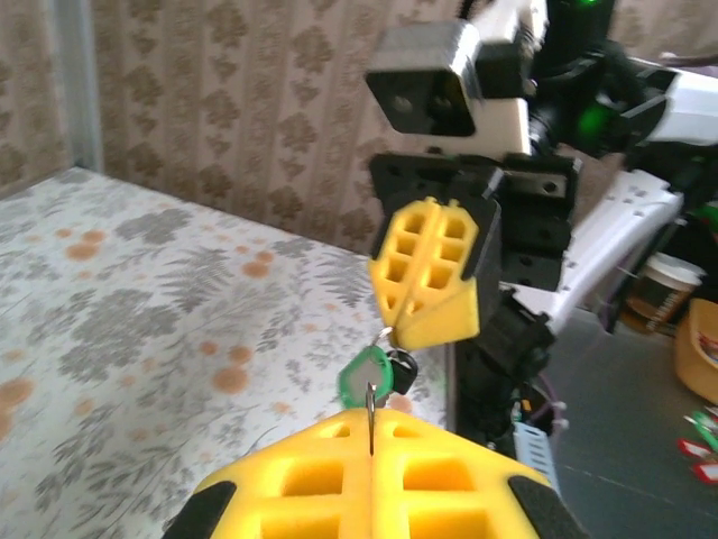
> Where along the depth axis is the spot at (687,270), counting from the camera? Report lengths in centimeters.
74.5 cm
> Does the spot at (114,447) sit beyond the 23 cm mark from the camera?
Yes
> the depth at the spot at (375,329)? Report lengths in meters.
0.629 m
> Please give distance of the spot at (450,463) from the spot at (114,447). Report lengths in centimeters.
43.1 cm
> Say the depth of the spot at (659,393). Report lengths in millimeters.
662 mm
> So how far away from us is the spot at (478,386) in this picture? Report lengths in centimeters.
52.8 cm
